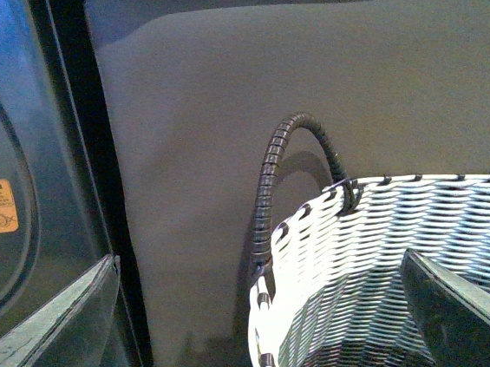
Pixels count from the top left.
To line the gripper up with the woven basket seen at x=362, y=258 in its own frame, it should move 13.9 centimetres right and 18.3 centimetres down.
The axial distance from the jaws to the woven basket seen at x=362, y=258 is 20.2 centimetres.
